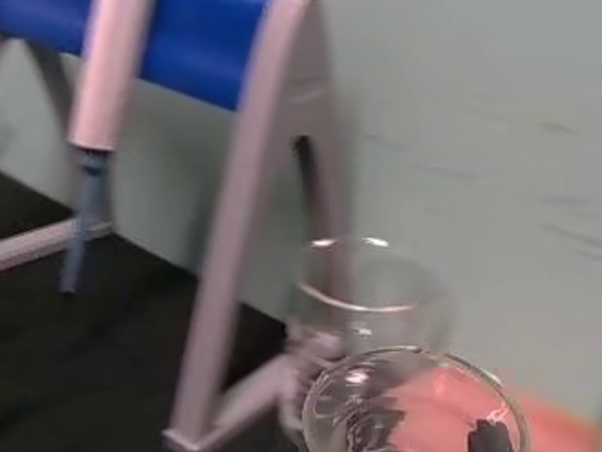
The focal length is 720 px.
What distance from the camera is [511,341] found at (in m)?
0.46

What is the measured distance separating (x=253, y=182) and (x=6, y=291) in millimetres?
298

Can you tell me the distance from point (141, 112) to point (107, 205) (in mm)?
112

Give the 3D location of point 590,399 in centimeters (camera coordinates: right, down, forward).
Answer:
(18.0, 10.8, 43.3)

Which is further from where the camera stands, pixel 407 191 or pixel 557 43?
pixel 407 191

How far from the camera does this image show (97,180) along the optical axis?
467 mm

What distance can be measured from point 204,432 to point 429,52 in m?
0.27

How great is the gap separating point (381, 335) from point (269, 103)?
145 millimetres

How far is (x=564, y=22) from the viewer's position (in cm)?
38.1

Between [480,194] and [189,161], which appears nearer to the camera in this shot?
[480,194]

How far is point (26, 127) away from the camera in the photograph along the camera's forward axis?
0.77m

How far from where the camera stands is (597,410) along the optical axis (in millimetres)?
431

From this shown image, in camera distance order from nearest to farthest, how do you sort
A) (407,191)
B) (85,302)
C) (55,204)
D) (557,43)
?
(557,43)
(407,191)
(85,302)
(55,204)

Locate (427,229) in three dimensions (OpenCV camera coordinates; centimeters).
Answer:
(8.5, 0.2, 47.9)

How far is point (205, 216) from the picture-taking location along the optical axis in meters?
0.63

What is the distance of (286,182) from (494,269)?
0.569 ft

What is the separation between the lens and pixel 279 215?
0.56m

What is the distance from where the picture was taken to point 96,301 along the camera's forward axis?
1.967 feet

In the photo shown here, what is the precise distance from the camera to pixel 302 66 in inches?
15.72

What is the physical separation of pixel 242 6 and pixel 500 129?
16.7cm

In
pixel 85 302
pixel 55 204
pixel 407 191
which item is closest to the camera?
pixel 407 191

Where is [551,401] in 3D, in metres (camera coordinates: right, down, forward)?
(0.162, 0.113, 0.451)
